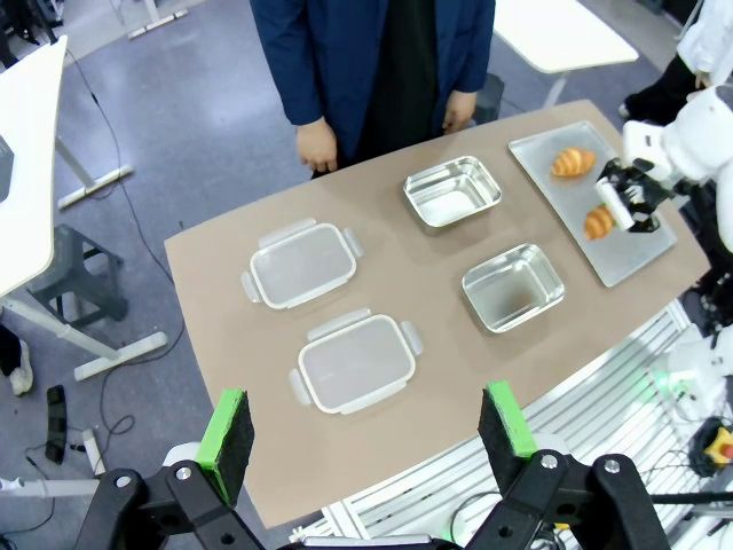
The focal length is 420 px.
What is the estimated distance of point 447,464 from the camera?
0.771 m

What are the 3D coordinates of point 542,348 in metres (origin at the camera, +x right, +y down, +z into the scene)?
(0.334, 0.128, 0.733)

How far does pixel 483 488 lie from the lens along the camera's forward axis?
752 millimetres

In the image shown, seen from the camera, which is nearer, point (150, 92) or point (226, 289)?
point (226, 289)

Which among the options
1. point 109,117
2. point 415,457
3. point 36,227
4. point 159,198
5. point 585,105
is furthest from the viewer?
point 109,117

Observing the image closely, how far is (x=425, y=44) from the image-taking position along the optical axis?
672 millimetres

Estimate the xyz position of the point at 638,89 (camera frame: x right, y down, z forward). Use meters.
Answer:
(1.961, -1.377, 2.309)

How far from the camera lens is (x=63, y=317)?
1542 millimetres

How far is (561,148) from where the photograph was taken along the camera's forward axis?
0.934 m

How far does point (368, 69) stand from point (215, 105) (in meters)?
1.778

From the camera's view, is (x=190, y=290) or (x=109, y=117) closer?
(x=190, y=290)

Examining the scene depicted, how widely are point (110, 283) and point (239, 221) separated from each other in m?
1.239

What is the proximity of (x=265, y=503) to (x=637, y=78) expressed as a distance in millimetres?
3385

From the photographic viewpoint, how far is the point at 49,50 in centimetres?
111.7

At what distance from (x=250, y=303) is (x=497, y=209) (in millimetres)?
542

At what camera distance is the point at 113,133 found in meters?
2.057

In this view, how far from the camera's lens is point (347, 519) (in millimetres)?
727

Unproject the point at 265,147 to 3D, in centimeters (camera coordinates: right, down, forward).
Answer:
(-51.8, -68.7, 201.5)

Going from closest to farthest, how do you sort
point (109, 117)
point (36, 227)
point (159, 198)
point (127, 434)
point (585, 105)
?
point (36, 227)
point (585, 105)
point (127, 434)
point (159, 198)
point (109, 117)

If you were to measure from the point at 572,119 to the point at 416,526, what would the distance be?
106.9cm

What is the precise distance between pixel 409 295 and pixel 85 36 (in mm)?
3449

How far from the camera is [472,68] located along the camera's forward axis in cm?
88.8

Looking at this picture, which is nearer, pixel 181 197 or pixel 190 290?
pixel 190 290
